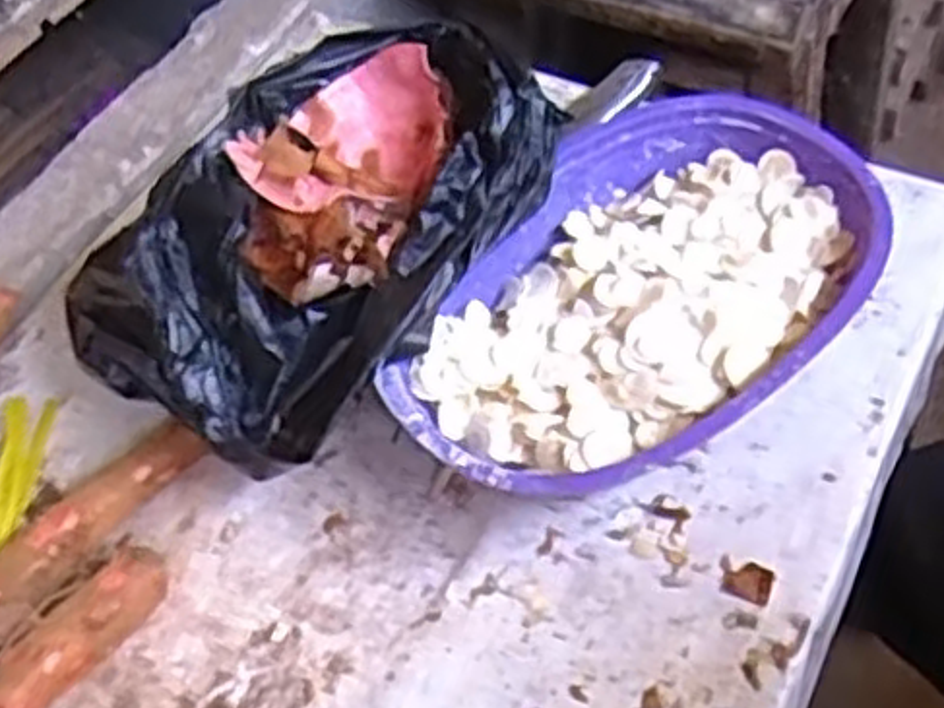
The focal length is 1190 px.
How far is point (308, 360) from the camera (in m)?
0.64
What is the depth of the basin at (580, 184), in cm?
68.6
